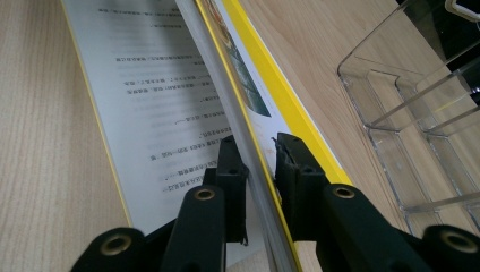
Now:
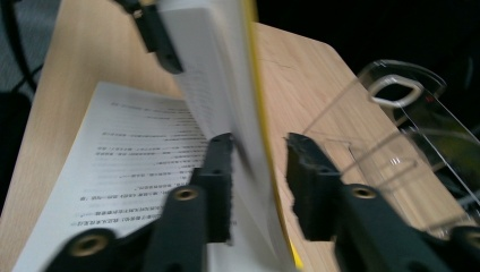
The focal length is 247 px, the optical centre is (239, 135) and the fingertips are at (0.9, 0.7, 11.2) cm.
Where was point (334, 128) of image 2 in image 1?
[377, 58]
